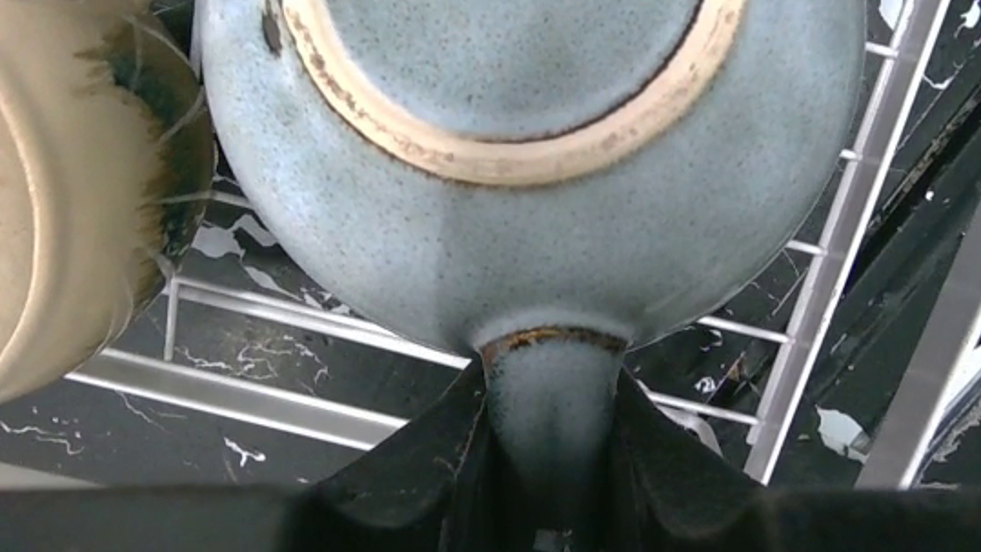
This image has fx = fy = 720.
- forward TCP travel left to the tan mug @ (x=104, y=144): 16 mm
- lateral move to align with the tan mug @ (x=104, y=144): Left by 80 mm
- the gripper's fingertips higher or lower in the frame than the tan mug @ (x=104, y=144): Lower
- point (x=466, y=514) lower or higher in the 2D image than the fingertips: Lower
